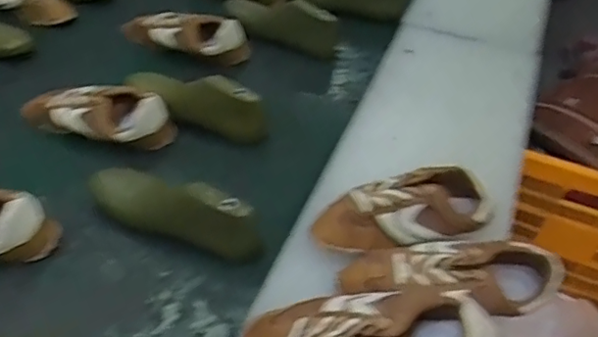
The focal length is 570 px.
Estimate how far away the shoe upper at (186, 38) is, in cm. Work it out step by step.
Opposite edges: (122, 24), (250, 56)
Actual size ≈ 23.2 cm
Size in the image = √((250 - 122)² + (56 - 24)²) = 132 px
Depth = focal length · actual size / size in the image = 570 · 23.2 / 132 = 100.2 cm
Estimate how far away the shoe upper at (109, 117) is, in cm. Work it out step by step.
Opposite edges: (22, 105), (177, 134)
Actual size ≈ 23.1 cm
Size in the image = √((177 - 22)² + (134 - 105)²) = 158 px
Depth = focal length · actual size / size in the image = 570 · 23.1 / 158 = 83.3 cm
